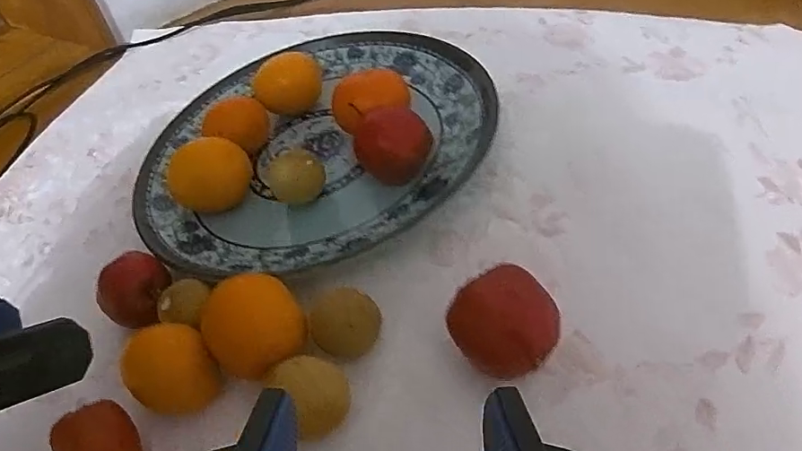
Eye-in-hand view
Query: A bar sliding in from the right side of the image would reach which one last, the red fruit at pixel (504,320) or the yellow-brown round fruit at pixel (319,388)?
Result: The yellow-brown round fruit
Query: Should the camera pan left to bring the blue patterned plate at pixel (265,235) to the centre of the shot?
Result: Yes
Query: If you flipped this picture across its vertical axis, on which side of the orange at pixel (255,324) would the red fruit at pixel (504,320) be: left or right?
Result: Left
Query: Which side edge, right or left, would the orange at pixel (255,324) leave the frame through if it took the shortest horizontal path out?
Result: Left
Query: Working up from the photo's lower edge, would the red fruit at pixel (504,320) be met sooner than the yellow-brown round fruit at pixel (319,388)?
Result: No
